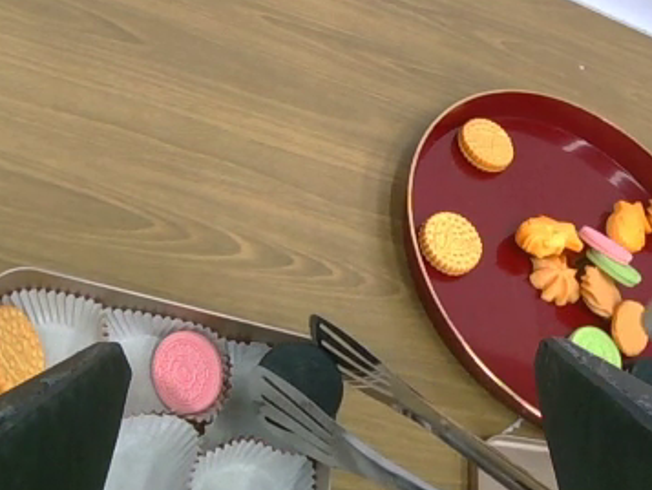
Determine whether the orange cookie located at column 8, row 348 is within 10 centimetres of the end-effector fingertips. nope
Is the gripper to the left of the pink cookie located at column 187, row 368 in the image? nope
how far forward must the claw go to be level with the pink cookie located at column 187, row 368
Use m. 0.118
